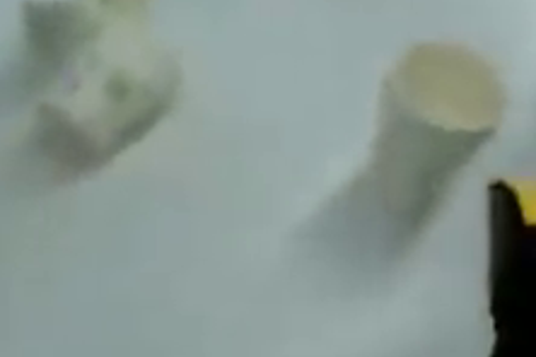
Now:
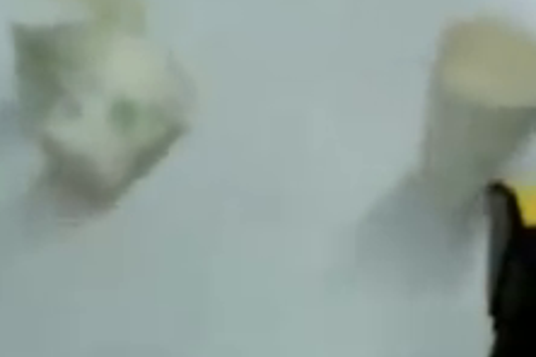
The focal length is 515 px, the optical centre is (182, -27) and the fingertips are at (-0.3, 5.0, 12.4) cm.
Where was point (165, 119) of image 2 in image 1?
[153, 97]
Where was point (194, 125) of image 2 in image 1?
[179, 105]
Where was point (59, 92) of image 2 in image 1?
[60, 66]
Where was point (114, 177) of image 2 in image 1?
[102, 147]
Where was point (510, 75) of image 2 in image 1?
[458, 100]
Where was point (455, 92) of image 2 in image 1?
[407, 108]
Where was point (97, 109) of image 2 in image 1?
[94, 84]
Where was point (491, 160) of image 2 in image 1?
[432, 175]
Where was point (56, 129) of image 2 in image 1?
[54, 99]
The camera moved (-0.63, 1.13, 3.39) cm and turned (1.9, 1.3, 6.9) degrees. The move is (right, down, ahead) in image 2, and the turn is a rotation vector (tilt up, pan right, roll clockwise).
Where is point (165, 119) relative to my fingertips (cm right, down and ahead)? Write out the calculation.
In image 1: (153, 97)
Lens distortion: small
With the camera's turn undone = (153, 97) rotated by (-1.9, -1.3, -6.9) degrees = (157, 119)
Parallax in x = 157 − 165 = -8 px, too small to triangulate
Depth ≈ 31.0 cm
Right of the camera ≈ -1.1 cm
Down from the camera ≈ 9.0 cm
From the fingertips = (right, down, depth) − fingertips = (-1.1, 9.0, 31.0) − (-0.3, 5.0, 12.4) = (-0.8, 4.0, 18.6) cm
Would the fingertips close on that exact spot? no
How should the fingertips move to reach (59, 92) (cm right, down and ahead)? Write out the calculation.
In image 1: (60, 66)
Lens distortion: small
With the camera's turn undone = (60, 66) rotated by (-1.9, -1.3, -6.9) degrees = (60, 99)
Parallax in y = 99 − 92 = 7 px, too small to triangulate
Depth ≈ 33.5 cm
Right of the camera ≈ -8.4 cm
Down from the camera ≈ 8.1 cm
From the fingertips = (right, down, depth) − fingertips = (-8.4, 8.1, 33.5) − (-0.3, 5.0, 12.4) = (-8.1, 3.1, 21.1) cm
Would the fingertips close on that exact spot? no
